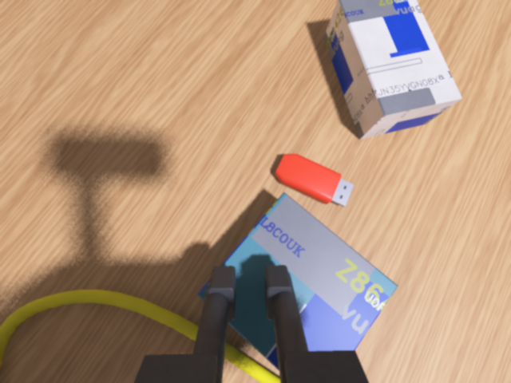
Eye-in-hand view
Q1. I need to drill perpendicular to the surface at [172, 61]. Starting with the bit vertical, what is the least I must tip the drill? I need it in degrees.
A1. 0

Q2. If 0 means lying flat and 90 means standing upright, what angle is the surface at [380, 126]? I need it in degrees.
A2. 90

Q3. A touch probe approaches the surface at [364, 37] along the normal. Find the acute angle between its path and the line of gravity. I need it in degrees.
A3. 0

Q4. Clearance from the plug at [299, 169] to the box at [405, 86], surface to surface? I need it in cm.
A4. 2.9

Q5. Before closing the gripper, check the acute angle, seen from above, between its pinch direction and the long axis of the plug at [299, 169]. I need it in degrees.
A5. 26

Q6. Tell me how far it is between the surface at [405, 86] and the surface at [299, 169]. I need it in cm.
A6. 7.1

